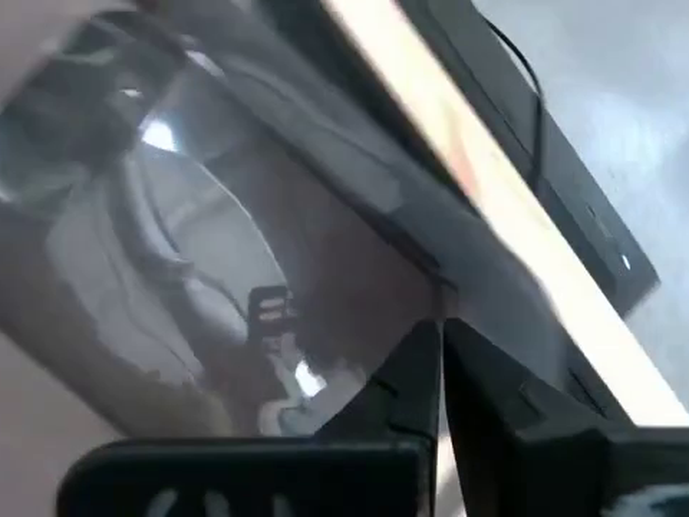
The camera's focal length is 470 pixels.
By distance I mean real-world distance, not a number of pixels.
Can you estimate how far point 16,184 is from point 10,208?
0.4 inches

Range to point 350,295?
(1) 3.7 inches
(2) 7.1 inches
(2) 7.1 inches

Any idea how far point 313,75 is from point 350,295?
(1) 3.3 inches
(2) 1.7 inches
(1) 3.3 inches

What is the distance between point 185,424 and point 312,230, measured point to point?
(1) 1.9 inches
(2) 11.4 inches
(3) 6.3 inches
(4) 3.5 inches
(4) 3.5 inches

What's the distance to point 313,75 from the camera position?
(1) 52.2 inches
(2) 7.0 inches
(3) 26.7 inches
(4) 13.7 inches
(2) 7.0 inches

Report the depth value at point 312,230.
(1) 13.1 inches
(2) 7.1 inches
(2) 7.1 inches

In this picture, how far from the camera is point 592,89?
(1) 3.9 inches
(2) 2.2 inches
(3) 6.9 inches
(4) 1.2 inches
(3) 6.9 inches

